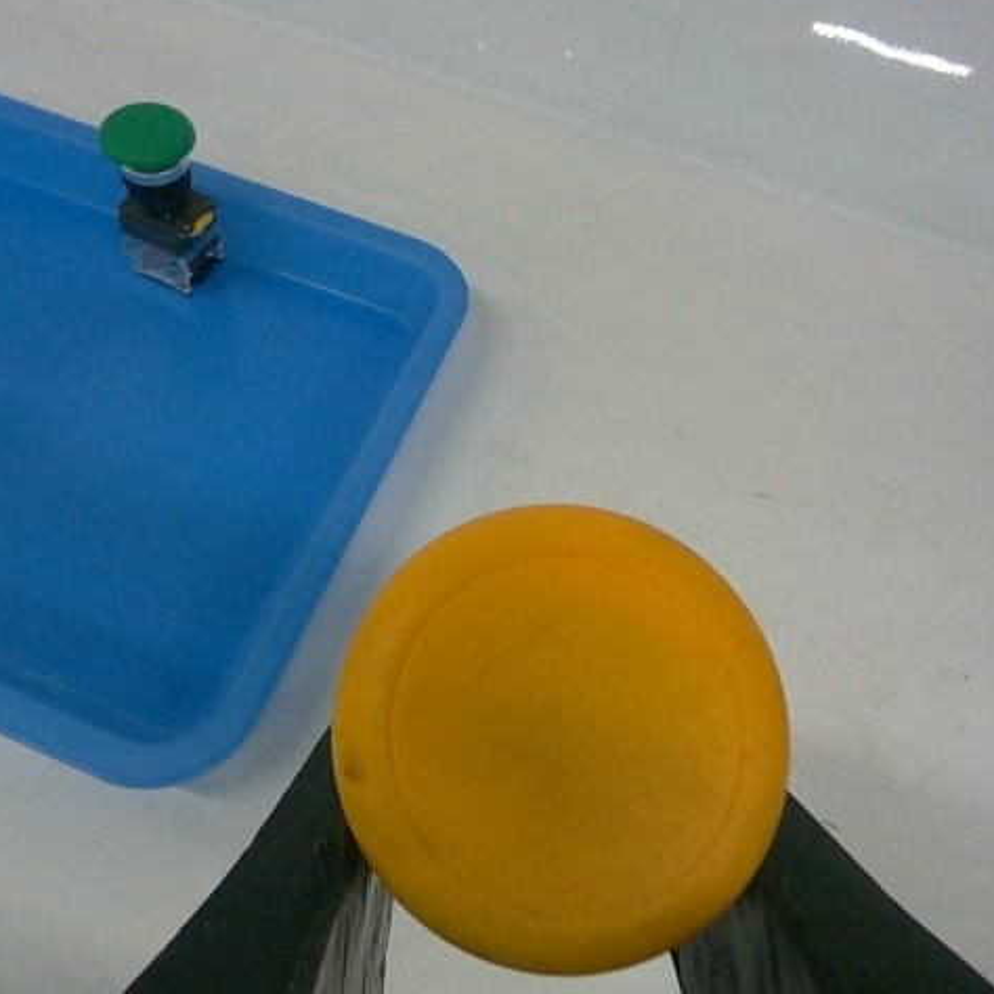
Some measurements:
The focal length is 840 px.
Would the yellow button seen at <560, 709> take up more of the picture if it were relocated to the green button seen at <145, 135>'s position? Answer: no
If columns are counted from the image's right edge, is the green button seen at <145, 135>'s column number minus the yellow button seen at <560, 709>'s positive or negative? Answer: positive
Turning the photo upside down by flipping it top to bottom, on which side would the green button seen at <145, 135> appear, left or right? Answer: left
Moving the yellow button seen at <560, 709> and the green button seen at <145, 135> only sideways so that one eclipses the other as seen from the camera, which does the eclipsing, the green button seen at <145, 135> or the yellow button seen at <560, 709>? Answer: the yellow button
